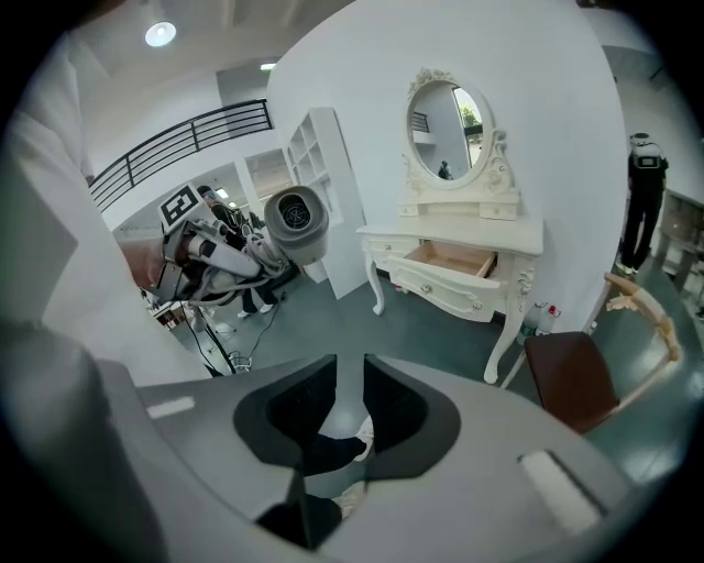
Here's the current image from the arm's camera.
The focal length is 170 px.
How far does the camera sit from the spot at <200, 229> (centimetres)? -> About 16.9 cm.
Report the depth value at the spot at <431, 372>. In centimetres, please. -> About 7.7 cm.
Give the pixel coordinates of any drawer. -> <454, 261>
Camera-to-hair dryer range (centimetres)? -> About 16.7 cm.
